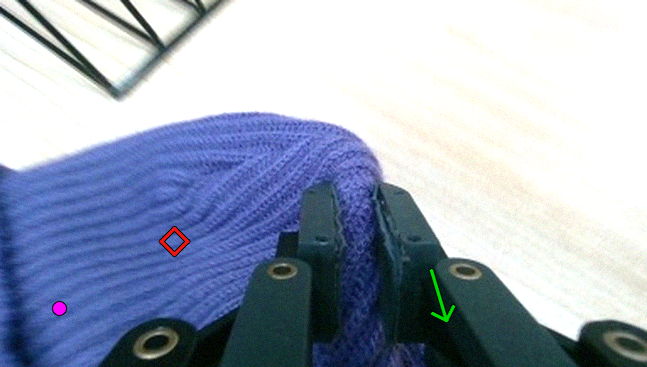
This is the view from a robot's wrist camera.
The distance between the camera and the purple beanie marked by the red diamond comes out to 13.6 centimetres.
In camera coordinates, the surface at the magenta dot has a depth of 12.2 centimetres.
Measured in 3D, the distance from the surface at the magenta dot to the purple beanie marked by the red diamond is 4.2 centimetres.
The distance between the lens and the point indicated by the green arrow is 6.4 centimetres.
